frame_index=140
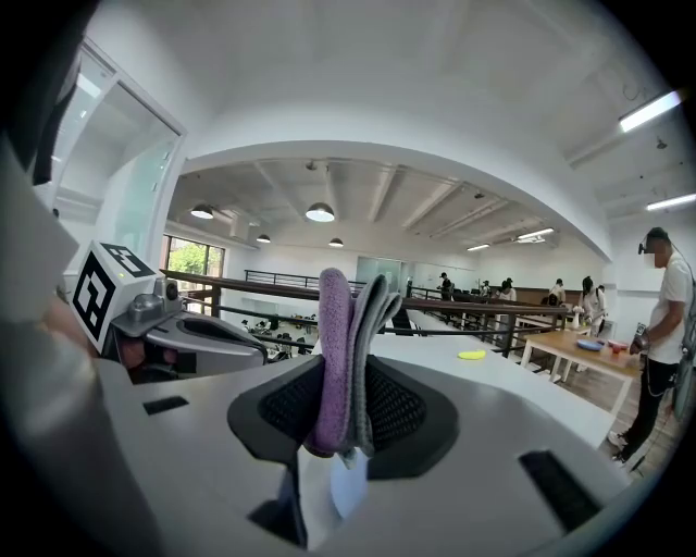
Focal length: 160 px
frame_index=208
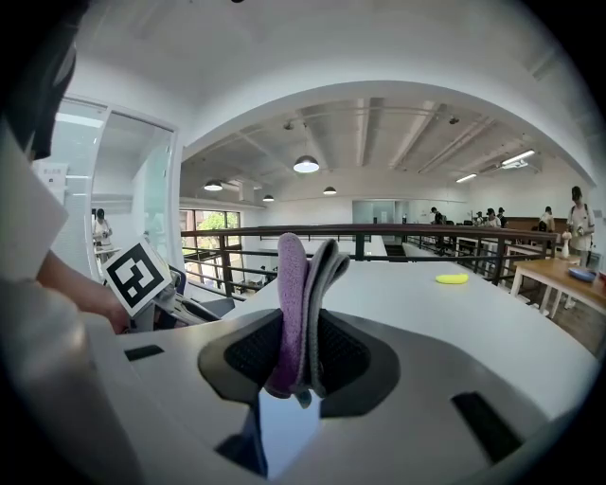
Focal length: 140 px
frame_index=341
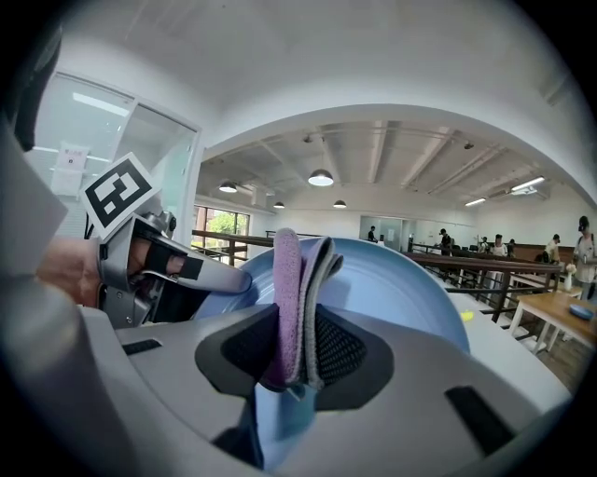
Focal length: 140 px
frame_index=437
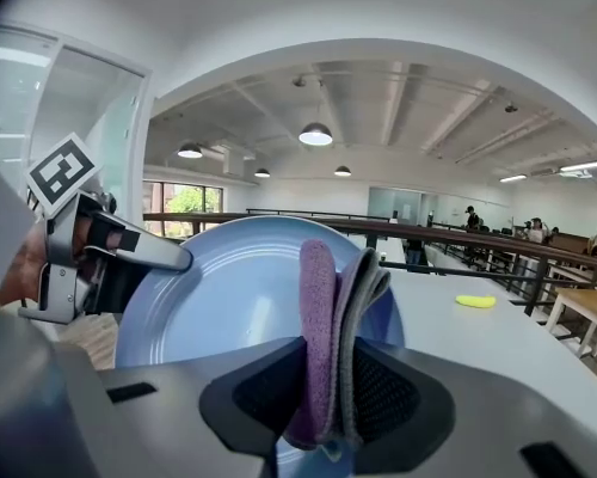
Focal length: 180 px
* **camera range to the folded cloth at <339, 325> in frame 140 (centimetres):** 10
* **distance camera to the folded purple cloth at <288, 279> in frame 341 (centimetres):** 10
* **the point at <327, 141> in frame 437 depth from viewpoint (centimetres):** 270
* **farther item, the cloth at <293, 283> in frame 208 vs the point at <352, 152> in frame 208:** point at <352, 152> in frame 208
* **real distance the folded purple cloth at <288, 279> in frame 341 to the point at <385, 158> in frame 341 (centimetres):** 556
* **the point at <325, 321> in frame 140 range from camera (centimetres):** 11
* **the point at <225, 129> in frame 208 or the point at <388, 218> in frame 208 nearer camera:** point at <225, 129> in frame 208
